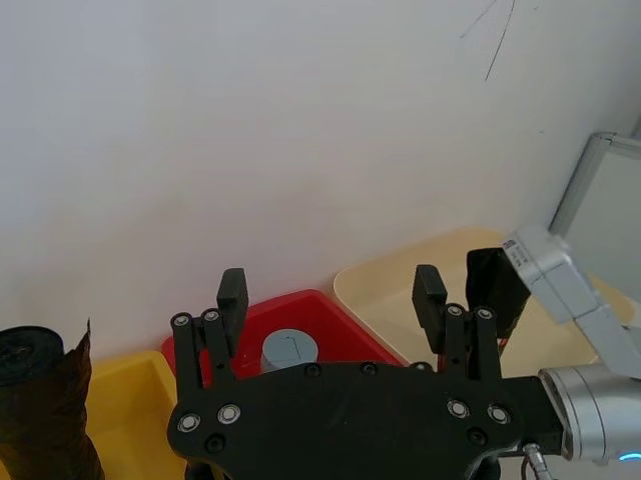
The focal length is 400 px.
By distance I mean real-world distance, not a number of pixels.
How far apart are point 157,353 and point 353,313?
0.19 metres

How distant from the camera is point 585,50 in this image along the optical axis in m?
0.61

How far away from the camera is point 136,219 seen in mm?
310

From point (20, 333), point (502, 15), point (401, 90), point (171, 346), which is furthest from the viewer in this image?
point (502, 15)

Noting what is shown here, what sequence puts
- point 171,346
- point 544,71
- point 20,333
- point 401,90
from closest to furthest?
point 20,333 → point 171,346 → point 401,90 → point 544,71

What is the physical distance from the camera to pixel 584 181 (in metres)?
0.81

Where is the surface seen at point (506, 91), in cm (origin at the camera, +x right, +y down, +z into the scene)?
(25.2, -20.9, 53.4)

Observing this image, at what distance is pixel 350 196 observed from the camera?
17.47 inches

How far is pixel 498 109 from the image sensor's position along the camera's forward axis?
21.39 inches

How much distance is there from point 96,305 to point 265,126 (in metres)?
0.20

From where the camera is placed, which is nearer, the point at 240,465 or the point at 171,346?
the point at 240,465

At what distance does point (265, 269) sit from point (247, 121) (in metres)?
0.16

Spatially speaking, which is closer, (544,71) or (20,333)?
(20,333)

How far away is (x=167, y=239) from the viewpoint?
334 millimetres

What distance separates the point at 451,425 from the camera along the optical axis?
0.10m

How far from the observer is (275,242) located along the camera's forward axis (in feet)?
1.34

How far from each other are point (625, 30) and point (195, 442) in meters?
0.89

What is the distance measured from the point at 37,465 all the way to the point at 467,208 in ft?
1.91

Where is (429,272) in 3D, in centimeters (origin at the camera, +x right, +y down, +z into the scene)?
(4.5, 1.2, 16.3)

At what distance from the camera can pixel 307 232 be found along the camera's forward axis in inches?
16.92

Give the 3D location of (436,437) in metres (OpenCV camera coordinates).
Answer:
(0.028, 0.047, 0.095)

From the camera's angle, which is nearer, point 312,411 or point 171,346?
point 312,411

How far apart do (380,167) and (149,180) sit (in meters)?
0.25
